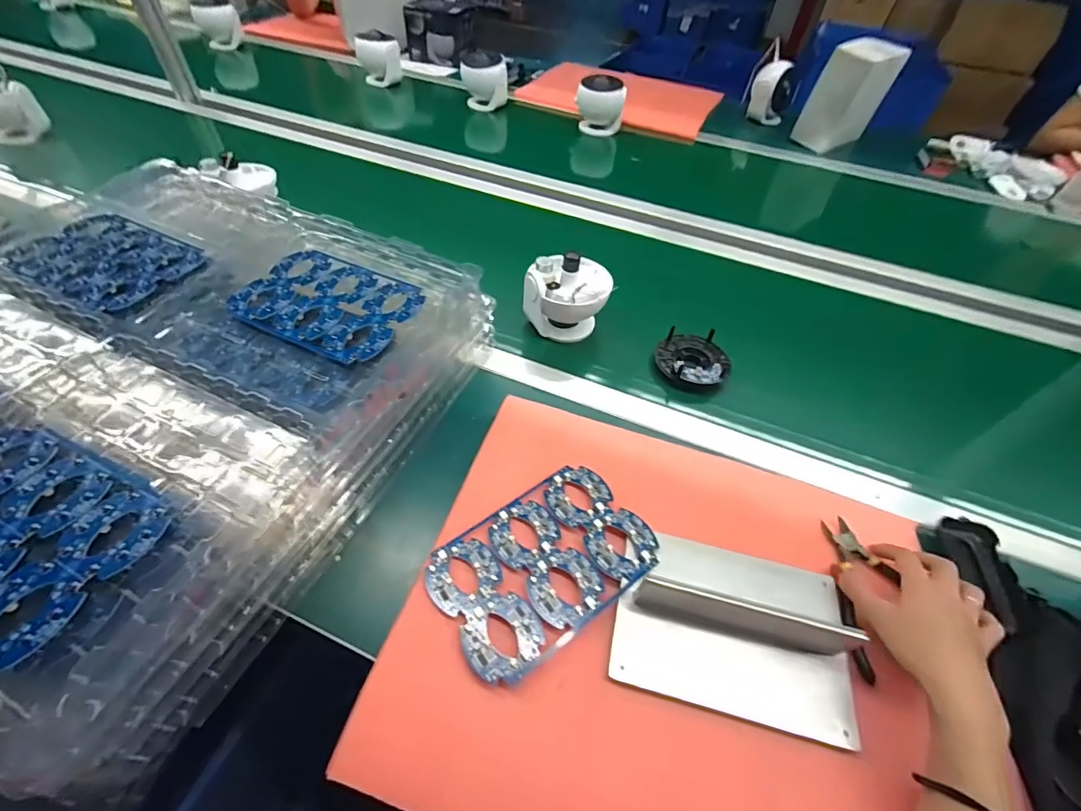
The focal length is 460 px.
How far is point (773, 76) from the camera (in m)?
1.194
